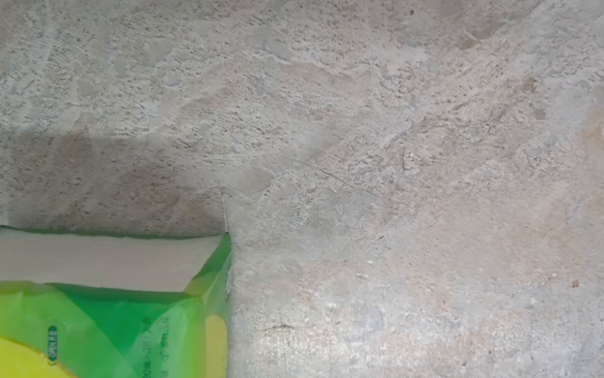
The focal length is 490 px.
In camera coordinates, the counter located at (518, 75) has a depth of 21 centimeters.
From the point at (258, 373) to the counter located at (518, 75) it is 18 centimeters.
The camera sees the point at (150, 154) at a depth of 22 centimeters.
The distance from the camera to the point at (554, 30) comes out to 20 centimeters.
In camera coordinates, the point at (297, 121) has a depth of 21 centimeters.
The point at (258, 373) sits 24 centimeters from the camera.
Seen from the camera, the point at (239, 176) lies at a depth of 22 centimeters.
